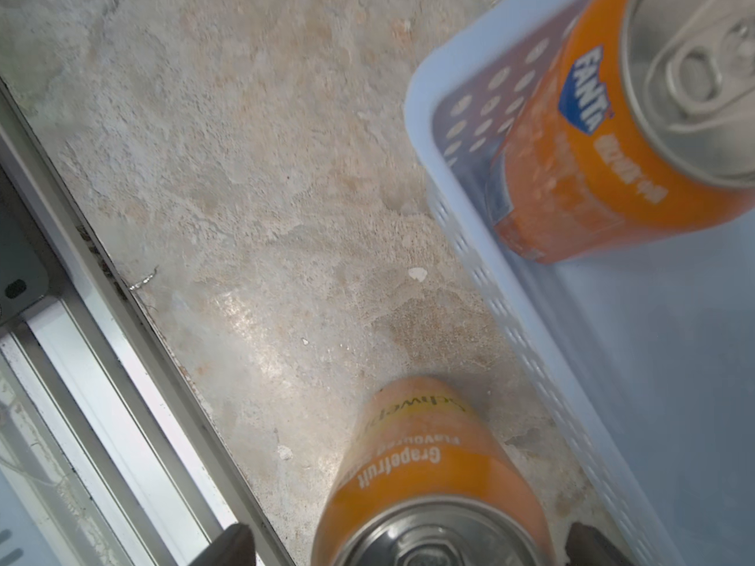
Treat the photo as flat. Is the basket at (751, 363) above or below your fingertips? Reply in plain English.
In the photo, the basket at (751, 363) is above the fingertips.

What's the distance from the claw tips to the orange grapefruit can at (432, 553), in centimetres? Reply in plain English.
The gap between the jaw tips and the orange grapefruit can at (432, 553) is about 0.8 centimetres.

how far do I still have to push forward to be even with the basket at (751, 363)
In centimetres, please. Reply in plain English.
Counting only the direction the gripper points, the basket at (751, 363) is ahead of the jaw tips by 10.8 centimetres.

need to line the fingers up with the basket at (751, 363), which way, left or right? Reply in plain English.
Relative to the gripper, the basket at (751, 363) is on the right.

